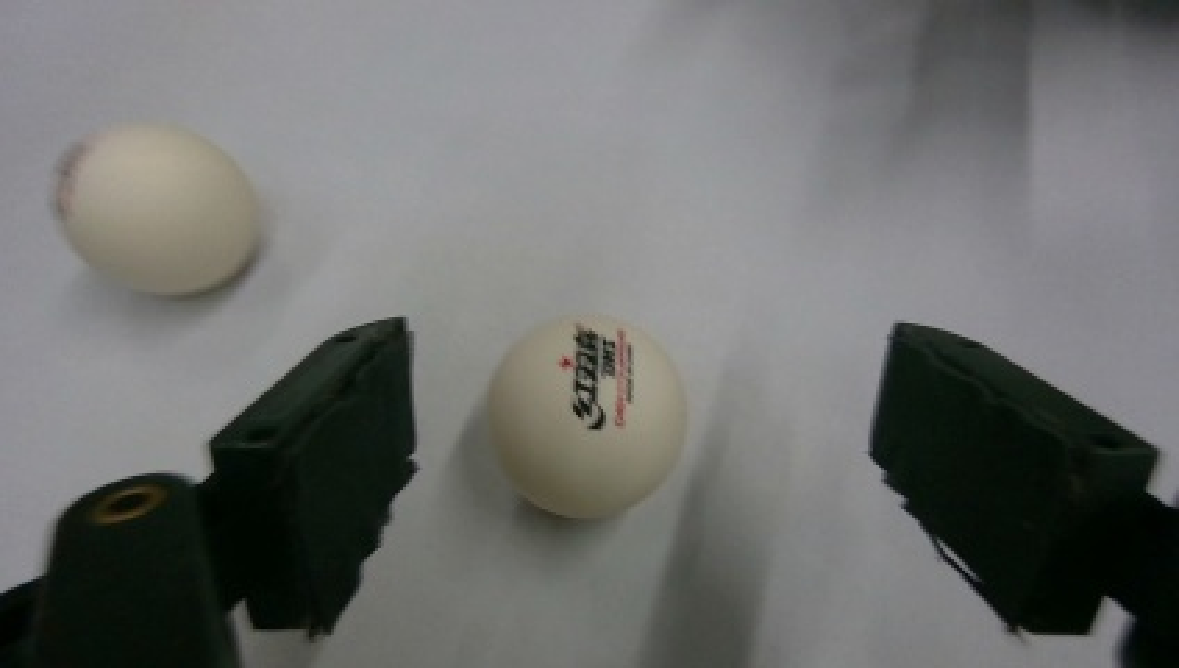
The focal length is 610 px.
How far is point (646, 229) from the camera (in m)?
0.173
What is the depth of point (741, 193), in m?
0.181
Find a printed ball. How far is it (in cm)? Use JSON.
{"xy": [585, 416], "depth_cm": 10.3}
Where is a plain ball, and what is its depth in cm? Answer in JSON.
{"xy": [157, 210], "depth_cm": 13.1}
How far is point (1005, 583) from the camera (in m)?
0.071
